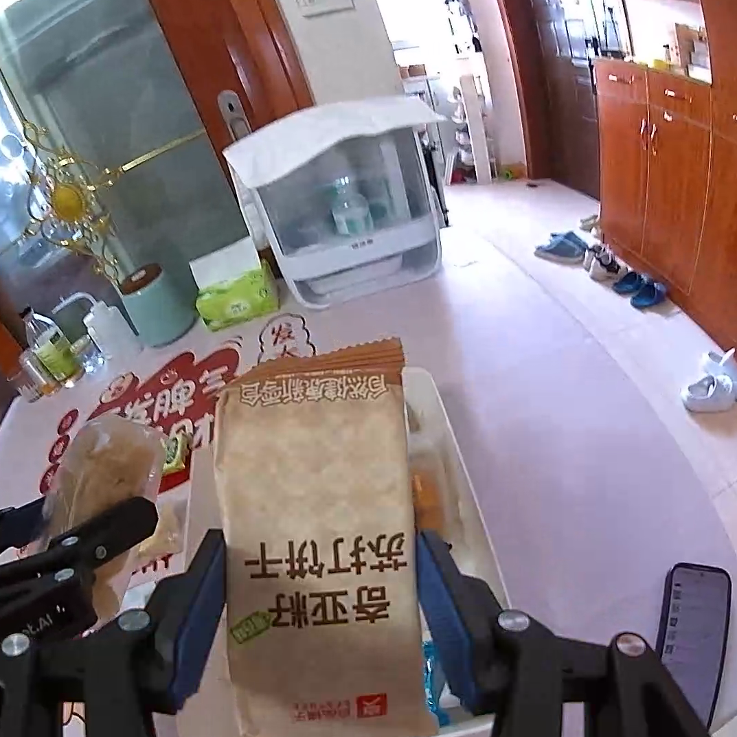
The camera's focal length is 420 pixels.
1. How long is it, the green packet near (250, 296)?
13.5 centimetres.
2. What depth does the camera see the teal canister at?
Depth: 68.9 centimetres.
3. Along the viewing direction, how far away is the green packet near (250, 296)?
It's about 66.0 centimetres away.
